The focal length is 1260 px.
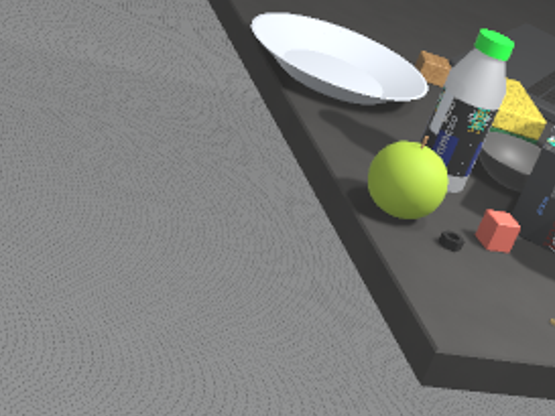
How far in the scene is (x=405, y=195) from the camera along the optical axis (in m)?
0.93

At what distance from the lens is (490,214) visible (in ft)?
3.16

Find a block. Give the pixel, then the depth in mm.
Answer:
(497, 232), 955 mm

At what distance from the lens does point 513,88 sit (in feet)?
4.16

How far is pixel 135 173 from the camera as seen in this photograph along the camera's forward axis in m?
2.92

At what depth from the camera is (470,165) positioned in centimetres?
103.5

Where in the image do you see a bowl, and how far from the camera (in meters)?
[511, 155], 1.136 meters
